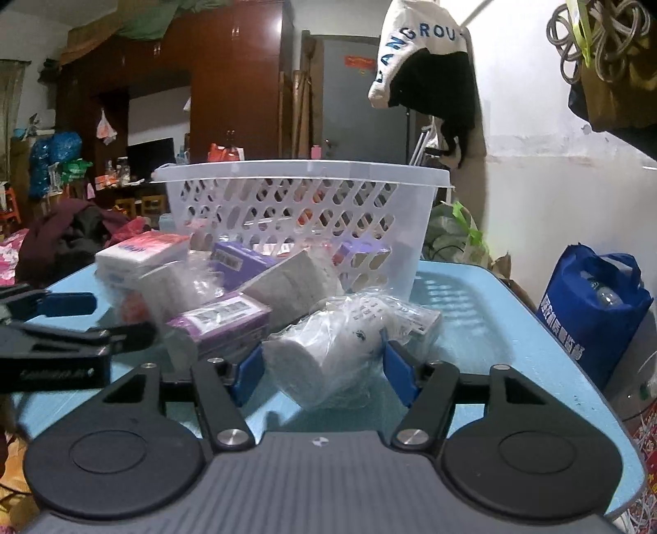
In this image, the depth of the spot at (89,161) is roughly 8 ft.
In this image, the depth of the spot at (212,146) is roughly 7 ft.
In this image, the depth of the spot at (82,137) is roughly 7 ft.
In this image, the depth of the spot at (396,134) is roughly 8 ft.
